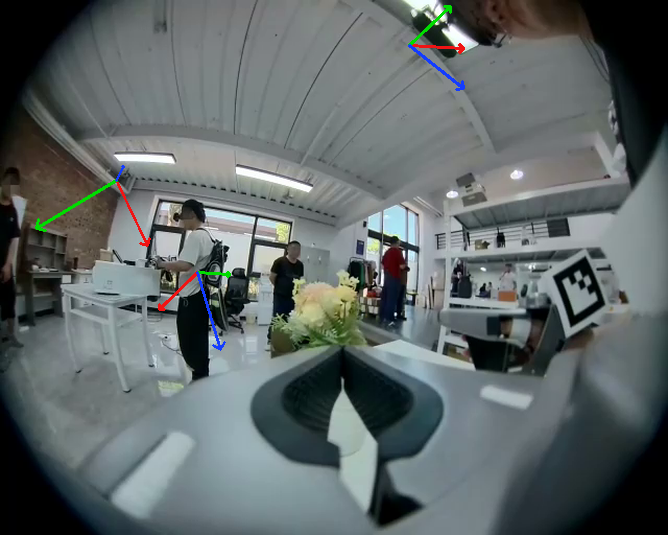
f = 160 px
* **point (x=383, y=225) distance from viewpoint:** 18.2 ft
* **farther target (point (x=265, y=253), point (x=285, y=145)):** point (x=265, y=253)
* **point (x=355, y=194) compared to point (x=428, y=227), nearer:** point (x=355, y=194)
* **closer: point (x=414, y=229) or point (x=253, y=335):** point (x=253, y=335)
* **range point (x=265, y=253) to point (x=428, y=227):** 21.8 ft
